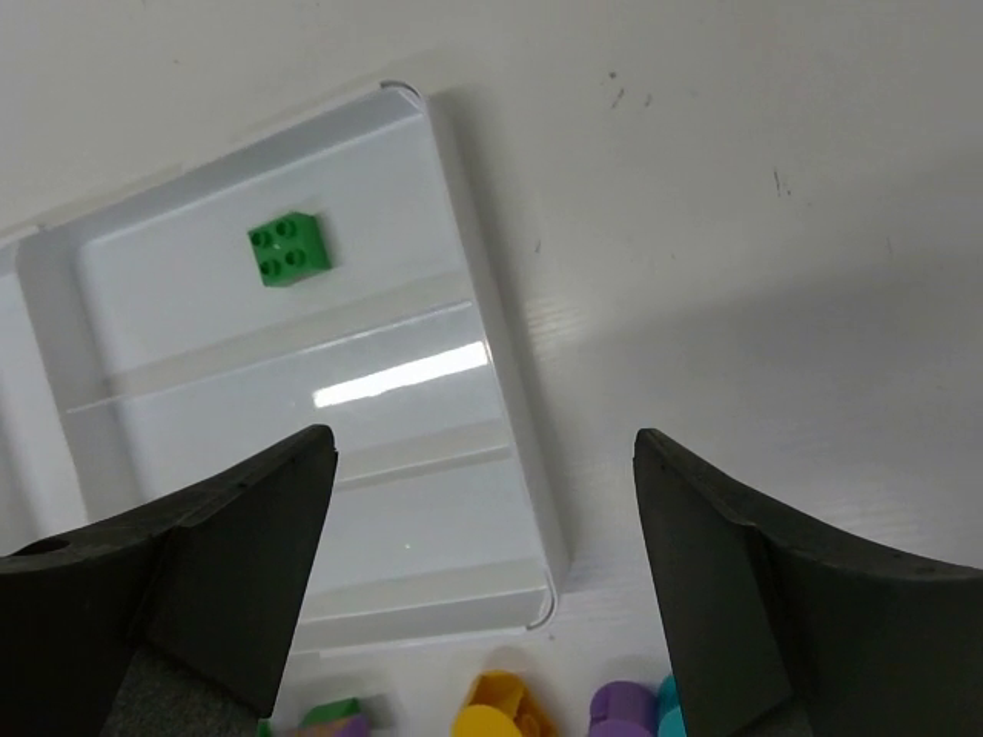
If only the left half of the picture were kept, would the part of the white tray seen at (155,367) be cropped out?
no

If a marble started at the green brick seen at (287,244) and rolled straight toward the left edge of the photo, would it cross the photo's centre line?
no

